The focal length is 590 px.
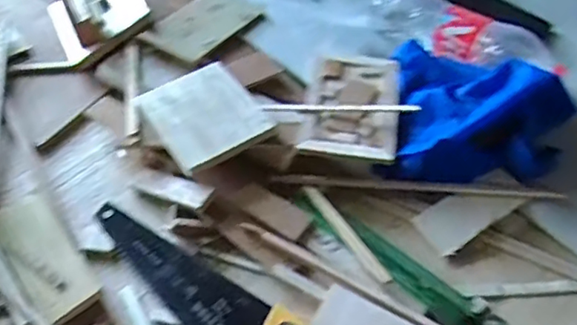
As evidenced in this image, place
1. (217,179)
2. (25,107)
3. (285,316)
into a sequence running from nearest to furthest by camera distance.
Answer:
(285,316)
(217,179)
(25,107)

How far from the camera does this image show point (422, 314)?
2.137ft

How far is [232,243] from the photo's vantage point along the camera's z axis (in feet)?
2.39

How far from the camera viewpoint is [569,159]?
81.6 centimetres

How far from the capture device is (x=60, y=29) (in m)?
0.98

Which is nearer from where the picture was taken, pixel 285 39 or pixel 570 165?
pixel 570 165

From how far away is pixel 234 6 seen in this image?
99.1 cm

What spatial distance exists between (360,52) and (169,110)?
0.33 metres

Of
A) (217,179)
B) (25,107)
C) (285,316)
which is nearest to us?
(285,316)

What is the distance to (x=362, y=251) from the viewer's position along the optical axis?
70.2 cm

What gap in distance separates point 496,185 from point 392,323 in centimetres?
25.5

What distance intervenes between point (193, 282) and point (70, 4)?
0.49 meters

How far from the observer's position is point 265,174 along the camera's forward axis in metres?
0.79

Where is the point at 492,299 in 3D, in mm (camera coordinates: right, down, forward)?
(239, 161, 692)

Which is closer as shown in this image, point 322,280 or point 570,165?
point 322,280

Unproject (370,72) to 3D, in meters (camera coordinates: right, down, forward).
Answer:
(0.123, -0.135, 0.886)

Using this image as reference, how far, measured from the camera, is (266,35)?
975 millimetres

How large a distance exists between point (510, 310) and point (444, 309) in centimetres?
7.9

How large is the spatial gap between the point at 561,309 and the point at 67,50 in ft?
2.62

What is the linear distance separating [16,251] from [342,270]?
1.274 ft

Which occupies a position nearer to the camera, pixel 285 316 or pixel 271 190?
pixel 285 316

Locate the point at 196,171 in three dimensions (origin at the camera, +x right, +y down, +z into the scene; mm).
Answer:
(-119, 11, 765)

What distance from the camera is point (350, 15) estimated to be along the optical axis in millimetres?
1006
